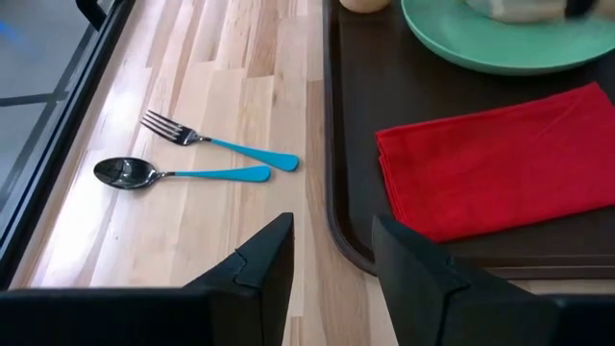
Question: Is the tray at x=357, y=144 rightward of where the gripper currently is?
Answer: Yes

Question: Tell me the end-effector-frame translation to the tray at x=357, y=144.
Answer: 4.1 cm right, 2.7 cm down and 23.0 cm forward

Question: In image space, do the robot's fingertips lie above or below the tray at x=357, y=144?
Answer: Below

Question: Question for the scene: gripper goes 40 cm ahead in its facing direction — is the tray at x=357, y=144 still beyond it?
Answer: No

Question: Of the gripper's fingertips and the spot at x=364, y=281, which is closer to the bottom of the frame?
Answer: The spot at x=364, y=281

